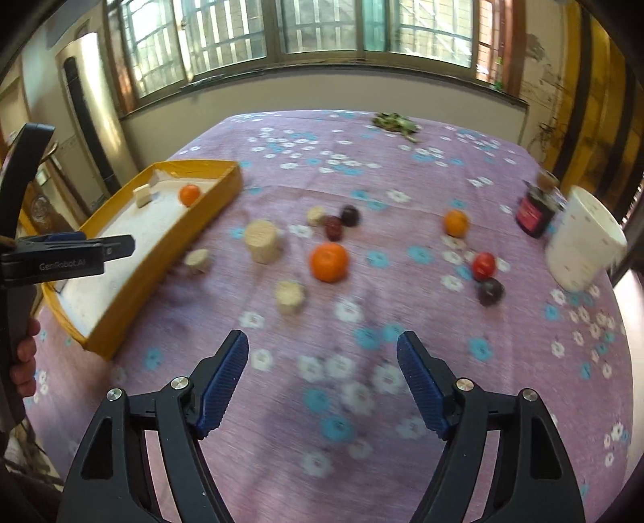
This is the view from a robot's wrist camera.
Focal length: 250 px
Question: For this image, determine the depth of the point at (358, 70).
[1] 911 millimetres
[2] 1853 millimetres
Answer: 1

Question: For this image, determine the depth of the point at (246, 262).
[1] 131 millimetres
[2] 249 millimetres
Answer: 2

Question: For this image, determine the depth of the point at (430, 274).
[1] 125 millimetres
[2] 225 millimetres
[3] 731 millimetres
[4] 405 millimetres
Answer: 2

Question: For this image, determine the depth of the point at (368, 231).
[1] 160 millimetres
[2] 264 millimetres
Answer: 2

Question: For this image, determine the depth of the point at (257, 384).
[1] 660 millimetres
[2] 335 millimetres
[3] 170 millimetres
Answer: 3

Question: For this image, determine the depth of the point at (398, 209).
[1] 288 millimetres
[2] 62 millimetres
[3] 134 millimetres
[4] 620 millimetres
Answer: 1

